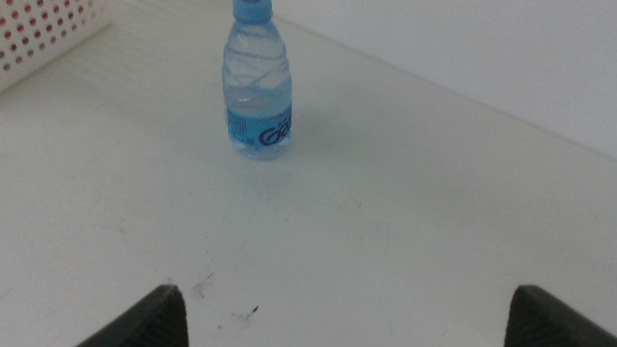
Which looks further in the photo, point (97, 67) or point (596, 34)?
point (97, 67)

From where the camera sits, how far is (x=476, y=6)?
55.8 cm

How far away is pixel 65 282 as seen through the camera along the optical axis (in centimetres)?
42.9

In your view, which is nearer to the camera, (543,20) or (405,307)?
(405,307)

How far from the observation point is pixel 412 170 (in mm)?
557

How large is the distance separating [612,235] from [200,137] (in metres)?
0.433

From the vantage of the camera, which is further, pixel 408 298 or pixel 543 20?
pixel 543 20

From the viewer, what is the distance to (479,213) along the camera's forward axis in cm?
52.5

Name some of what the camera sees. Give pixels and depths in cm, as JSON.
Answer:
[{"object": "bottle", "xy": [257, 76], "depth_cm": 46.4}]

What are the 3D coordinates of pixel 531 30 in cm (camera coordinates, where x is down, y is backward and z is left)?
(-14.6, -54.0, -22.8)

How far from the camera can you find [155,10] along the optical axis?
71.1cm

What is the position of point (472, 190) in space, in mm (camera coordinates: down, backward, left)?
(18, -546, -171)

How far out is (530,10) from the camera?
52.9 centimetres

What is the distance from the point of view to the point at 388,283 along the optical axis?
0.458 meters

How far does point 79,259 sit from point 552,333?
426 millimetres

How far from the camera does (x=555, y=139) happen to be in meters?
0.602

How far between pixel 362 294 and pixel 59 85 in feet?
1.344

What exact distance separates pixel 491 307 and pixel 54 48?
1.785ft
